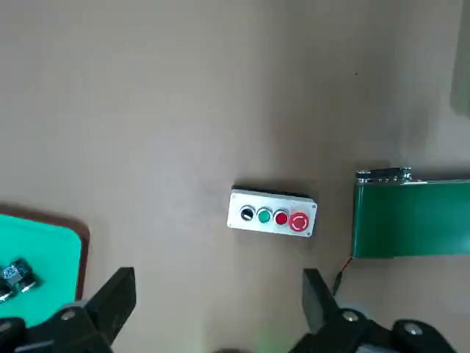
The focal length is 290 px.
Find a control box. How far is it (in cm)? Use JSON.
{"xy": [257, 211], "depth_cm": 55.4}
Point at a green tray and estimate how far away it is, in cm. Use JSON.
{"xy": [51, 248], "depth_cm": 63.1}
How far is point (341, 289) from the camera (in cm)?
66.8
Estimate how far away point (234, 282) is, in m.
0.66
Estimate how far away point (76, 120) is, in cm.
58.4
